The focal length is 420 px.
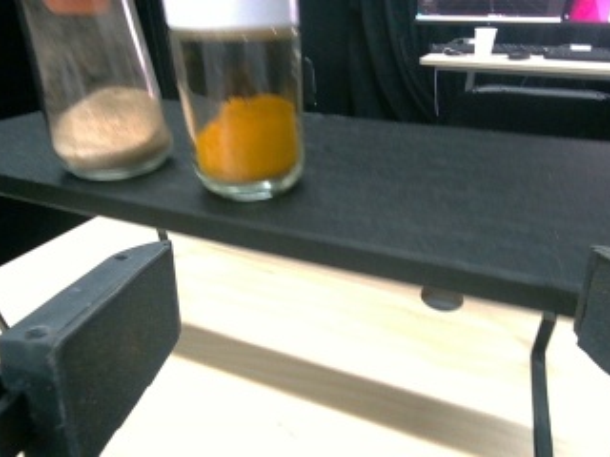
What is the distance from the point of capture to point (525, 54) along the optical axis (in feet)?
5.525

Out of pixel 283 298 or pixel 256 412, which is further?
pixel 283 298

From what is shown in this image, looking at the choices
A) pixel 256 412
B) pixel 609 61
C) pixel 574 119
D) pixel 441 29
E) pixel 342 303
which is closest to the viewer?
pixel 256 412

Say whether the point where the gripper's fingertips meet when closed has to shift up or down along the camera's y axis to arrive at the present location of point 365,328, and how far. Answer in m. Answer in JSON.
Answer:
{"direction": "down", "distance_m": 0.112}

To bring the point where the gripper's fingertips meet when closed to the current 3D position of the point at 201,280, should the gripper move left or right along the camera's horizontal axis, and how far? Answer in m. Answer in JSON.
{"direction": "left", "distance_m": 0.158}

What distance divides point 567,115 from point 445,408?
2.599ft

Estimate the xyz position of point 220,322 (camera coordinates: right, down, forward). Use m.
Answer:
(-0.100, 0.113, 0.503)

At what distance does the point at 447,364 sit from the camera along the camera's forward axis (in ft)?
1.427

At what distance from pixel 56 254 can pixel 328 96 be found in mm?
1802

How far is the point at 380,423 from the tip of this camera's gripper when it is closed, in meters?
0.324

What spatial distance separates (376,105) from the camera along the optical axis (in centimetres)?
238.5

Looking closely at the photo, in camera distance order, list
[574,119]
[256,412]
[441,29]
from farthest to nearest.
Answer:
[441,29] > [574,119] > [256,412]

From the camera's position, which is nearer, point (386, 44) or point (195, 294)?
point (195, 294)

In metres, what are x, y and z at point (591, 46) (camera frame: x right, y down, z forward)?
(1.320, -0.839, 1.797)

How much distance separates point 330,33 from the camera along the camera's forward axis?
207.0 centimetres

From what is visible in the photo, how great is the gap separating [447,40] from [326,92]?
0.671 metres

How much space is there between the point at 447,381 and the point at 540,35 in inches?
80.73

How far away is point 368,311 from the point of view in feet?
1.683

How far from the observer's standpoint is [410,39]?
215.0 cm

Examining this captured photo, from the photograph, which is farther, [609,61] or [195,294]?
[609,61]

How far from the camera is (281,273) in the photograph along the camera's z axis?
0.589m

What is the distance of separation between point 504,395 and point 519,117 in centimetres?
73.4

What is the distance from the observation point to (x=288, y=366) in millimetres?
442

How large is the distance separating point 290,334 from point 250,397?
0.092 meters

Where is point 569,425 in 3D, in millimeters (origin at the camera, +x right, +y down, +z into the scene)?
(250, 188, 372)

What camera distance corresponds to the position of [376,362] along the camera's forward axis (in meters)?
0.443

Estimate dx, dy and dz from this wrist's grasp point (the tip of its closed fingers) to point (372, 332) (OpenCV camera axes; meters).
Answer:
(0.062, 0.115, 0.371)
